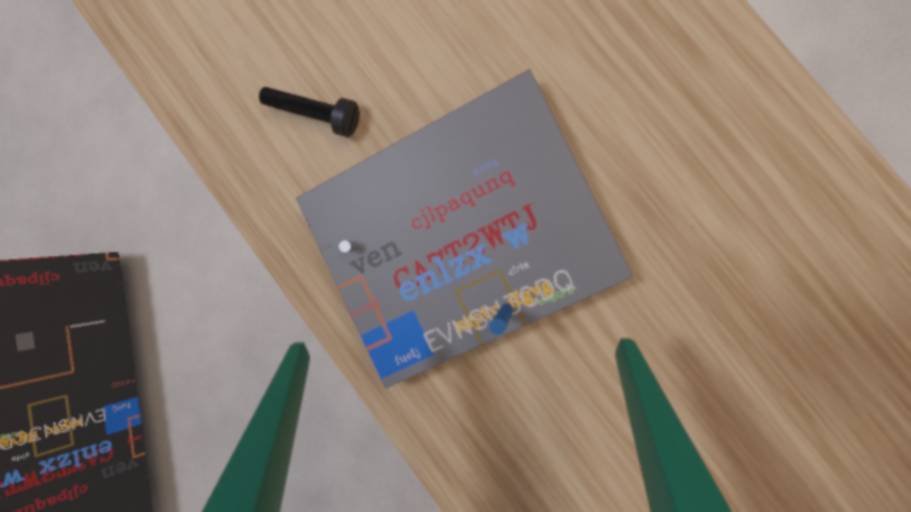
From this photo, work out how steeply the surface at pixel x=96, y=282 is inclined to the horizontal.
61 degrees
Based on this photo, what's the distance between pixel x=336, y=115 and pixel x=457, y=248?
0.07 m
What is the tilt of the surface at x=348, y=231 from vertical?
90 degrees
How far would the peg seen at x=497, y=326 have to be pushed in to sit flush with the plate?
0.03 m
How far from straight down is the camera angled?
11 degrees
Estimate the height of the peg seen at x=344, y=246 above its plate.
0.01 m
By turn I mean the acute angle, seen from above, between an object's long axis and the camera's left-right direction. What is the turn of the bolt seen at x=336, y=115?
17 degrees
